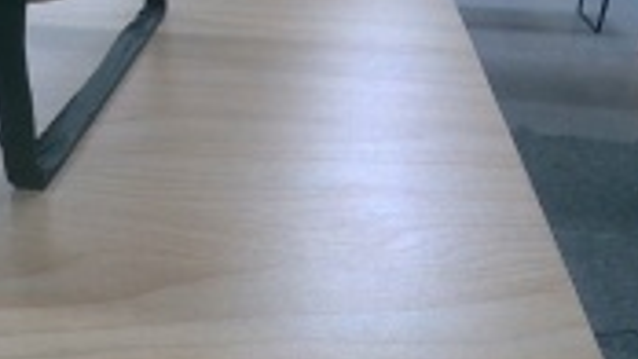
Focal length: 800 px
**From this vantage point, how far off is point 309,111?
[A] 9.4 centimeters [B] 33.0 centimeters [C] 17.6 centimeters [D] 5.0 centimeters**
[B]

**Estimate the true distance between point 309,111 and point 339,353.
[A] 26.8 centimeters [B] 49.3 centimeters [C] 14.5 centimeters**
[C]

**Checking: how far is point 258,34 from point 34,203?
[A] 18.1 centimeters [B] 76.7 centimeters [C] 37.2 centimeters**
[A]

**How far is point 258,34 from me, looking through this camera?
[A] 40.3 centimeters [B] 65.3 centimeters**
[A]

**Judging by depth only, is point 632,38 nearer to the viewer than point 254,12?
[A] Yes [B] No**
[B]

